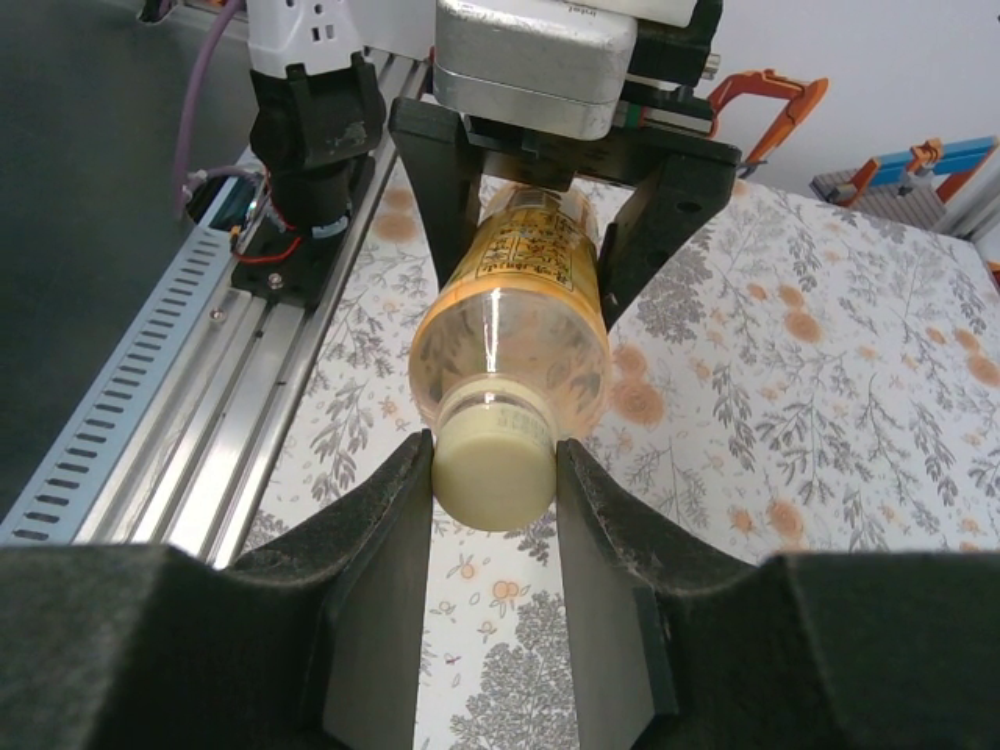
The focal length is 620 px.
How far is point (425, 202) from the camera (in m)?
0.22
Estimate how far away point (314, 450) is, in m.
0.42
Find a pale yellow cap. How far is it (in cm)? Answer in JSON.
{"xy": [494, 453], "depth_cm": 13.5}
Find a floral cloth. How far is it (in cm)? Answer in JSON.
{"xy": [807, 391], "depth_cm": 55.2}
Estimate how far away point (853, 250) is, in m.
0.70
